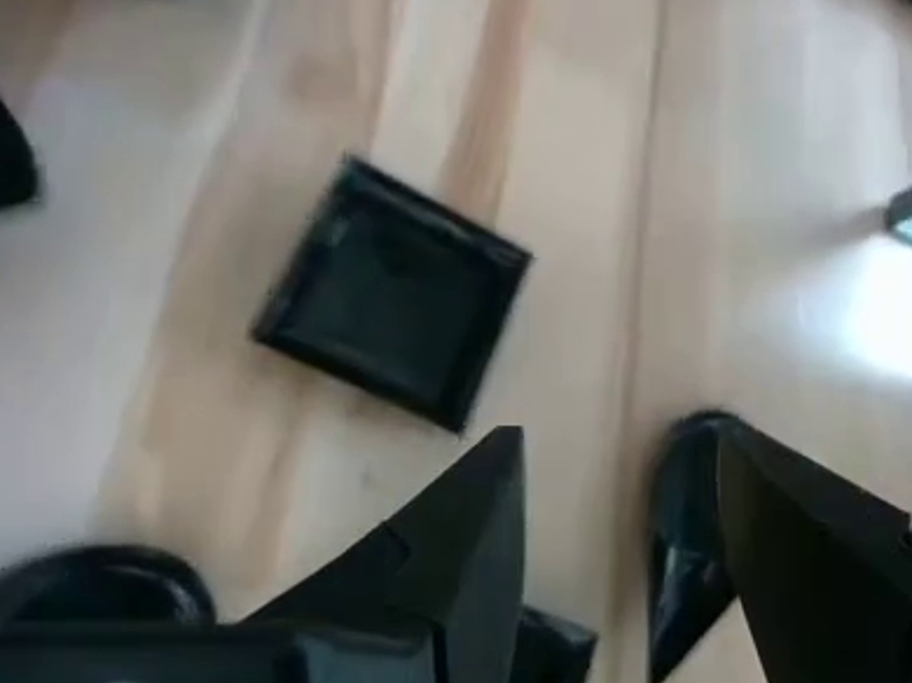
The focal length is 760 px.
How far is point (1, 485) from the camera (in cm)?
17.2
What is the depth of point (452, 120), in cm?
25.2
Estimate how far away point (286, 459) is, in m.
0.200
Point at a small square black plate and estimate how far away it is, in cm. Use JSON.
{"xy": [387, 314], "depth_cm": 21.2}
